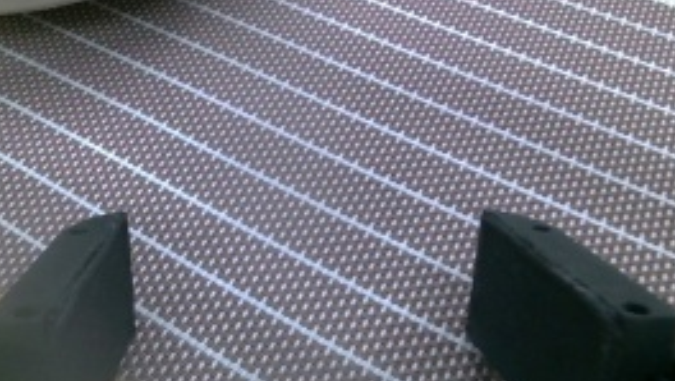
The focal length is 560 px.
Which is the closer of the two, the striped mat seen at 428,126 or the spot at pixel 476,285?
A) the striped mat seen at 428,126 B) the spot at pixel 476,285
B)
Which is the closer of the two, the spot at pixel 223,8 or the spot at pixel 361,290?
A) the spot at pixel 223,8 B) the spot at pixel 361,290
B)
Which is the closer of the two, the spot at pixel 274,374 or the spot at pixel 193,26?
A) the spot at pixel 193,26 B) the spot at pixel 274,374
B)
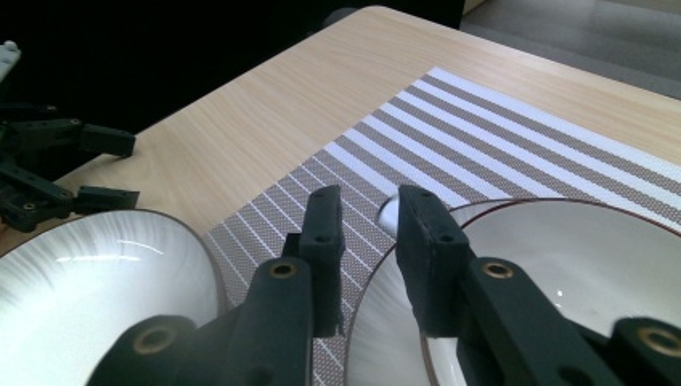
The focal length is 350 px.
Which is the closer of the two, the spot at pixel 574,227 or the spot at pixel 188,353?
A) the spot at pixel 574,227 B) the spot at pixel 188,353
B)
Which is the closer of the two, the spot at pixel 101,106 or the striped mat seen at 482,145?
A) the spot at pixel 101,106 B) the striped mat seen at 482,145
B)
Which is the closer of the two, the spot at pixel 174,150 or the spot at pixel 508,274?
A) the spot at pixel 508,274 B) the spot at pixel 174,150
A)
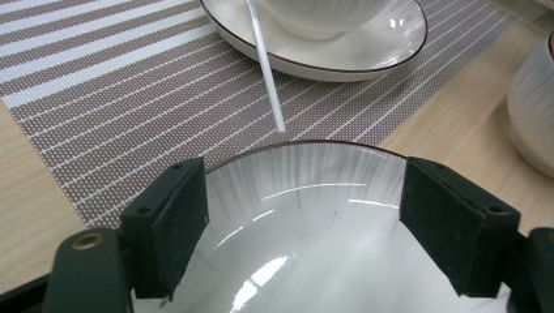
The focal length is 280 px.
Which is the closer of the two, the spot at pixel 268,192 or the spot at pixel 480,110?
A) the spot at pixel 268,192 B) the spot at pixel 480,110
A)
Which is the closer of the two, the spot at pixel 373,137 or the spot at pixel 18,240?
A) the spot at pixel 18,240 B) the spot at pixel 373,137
A)
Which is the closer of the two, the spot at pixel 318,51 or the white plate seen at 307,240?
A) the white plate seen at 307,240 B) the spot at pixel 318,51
A)
